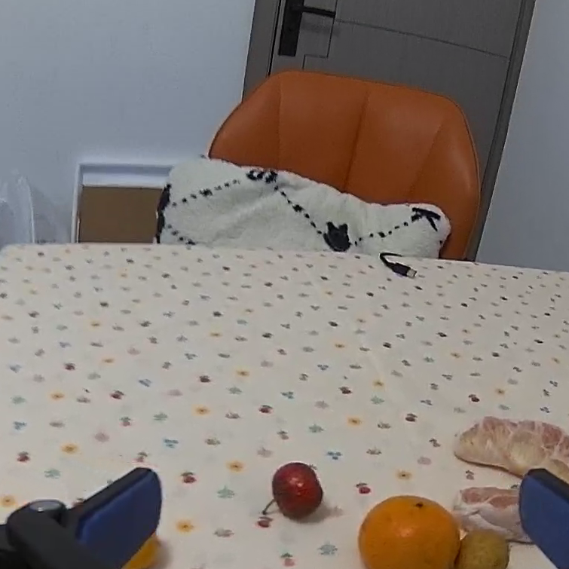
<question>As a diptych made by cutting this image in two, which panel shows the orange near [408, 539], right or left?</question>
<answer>right</answer>
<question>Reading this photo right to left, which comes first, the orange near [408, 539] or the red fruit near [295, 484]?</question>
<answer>the orange</answer>
